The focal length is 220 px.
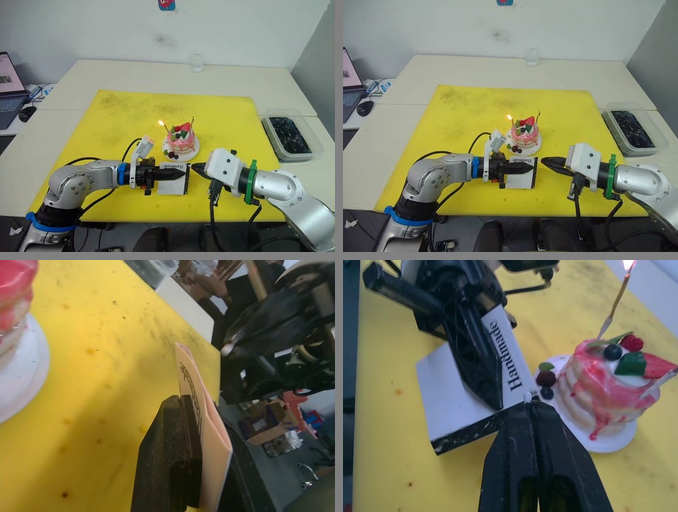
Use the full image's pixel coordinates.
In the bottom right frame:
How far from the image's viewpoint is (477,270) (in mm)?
126

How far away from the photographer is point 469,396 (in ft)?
0.434

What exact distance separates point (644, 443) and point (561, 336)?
0.551 feet

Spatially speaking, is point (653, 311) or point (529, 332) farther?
point (653, 311)

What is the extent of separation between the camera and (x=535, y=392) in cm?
11.4

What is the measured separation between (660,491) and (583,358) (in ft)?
0.491

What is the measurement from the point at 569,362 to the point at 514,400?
11.2 cm

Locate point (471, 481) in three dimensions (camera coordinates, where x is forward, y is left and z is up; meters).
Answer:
(0.167, 0.030, -0.074)

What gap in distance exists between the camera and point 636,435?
239 mm

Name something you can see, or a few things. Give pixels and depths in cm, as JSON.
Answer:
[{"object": "match", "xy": [526, 397], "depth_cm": 10.2}]

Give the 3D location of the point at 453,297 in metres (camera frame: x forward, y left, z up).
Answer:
(0.131, 0.035, 0.053)

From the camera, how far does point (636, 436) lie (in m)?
0.239

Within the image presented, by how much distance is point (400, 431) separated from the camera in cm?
17.5

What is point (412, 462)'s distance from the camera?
0.539ft

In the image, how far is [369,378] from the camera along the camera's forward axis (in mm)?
195

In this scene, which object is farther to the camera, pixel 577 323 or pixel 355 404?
pixel 577 323

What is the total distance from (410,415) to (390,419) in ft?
0.051

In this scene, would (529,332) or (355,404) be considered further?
(529,332)
